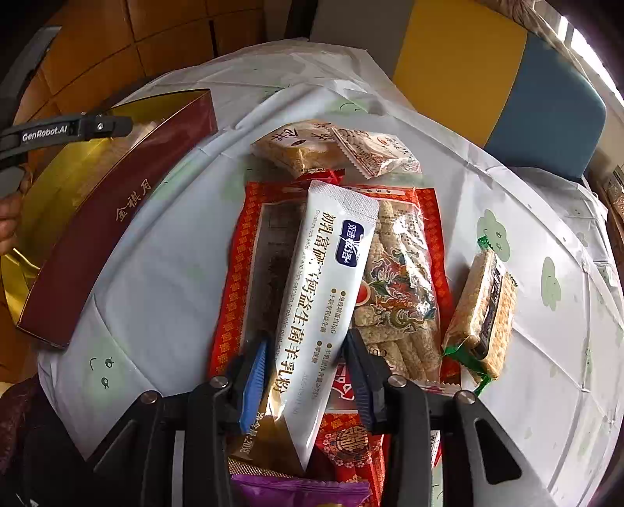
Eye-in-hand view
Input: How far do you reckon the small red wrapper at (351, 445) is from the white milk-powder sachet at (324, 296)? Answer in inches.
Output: About 3.2 inches apart.
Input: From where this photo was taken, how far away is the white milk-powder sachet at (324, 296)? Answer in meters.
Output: It's about 0.108 meters away.
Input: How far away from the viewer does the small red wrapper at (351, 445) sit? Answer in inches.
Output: Around 4.0 inches.
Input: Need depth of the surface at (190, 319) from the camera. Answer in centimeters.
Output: I'd estimate 14.8 centimeters.
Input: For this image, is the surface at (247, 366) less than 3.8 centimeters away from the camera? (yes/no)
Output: no
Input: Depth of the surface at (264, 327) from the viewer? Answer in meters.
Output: The depth is 0.137 meters.
